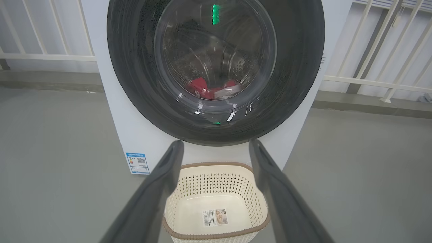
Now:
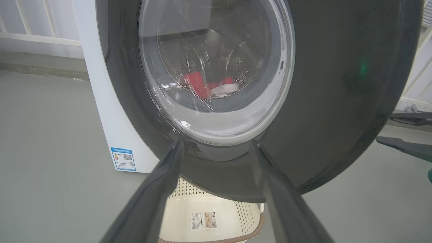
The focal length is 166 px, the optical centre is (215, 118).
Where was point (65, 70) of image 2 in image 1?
[79, 84]
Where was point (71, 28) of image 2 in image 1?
[82, 45]
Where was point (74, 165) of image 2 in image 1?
[92, 171]
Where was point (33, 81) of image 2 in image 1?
[50, 96]
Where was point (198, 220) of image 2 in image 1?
[210, 217]
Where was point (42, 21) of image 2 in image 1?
[56, 41]
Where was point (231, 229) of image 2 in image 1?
[241, 225]
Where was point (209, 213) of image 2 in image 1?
[220, 211]
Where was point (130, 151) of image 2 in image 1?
[143, 155]
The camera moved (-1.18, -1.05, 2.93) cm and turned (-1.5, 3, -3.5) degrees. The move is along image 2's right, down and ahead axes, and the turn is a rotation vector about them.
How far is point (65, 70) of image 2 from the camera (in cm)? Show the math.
Match in image 1: (79, 84)
Lens distortion: too large to triangulate
Estimated depth ~ 106.7 cm
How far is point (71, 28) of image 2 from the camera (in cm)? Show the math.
Match in image 1: (82, 45)
Lens distortion: too large to triangulate
Estimated depth ~ 99.3 cm
